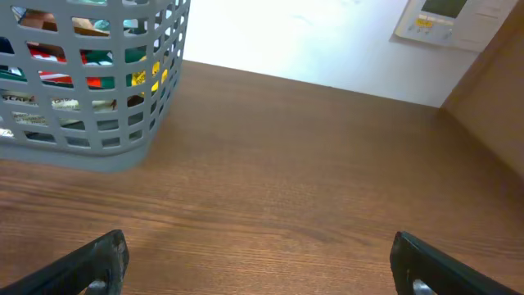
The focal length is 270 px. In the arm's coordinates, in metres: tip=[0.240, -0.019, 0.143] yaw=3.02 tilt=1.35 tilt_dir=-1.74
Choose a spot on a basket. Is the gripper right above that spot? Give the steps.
Basket: at (110, 93)
Where the gripper would land: below the image
Error right in the image ≈ -0.124 m
Error up in the image ≈ 0.154 m
Image right, in the arm's axes = (cos(yaw), sin(yaw)) = (cos(3.02), sin(3.02)) = (-0.993, 0.121)
Image up, in the arm's axes = (-sin(yaw), cos(yaw)) = (-0.121, -0.993)
Move = error right × image right + error up × image up = -0.124 × (-0.993, 0.121) + 0.154 × (-0.121, -0.993) = (0.104, -0.168) m
Goal = tip + move = (0.240, -0.019) + (0.104, -0.168) = (0.344, -0.187) m
Distance to move = √(0.104² + (-0.168)²) = 0.198 m
Lined up (within 0.02 m)? 0.198 ≥ 0.02, so no
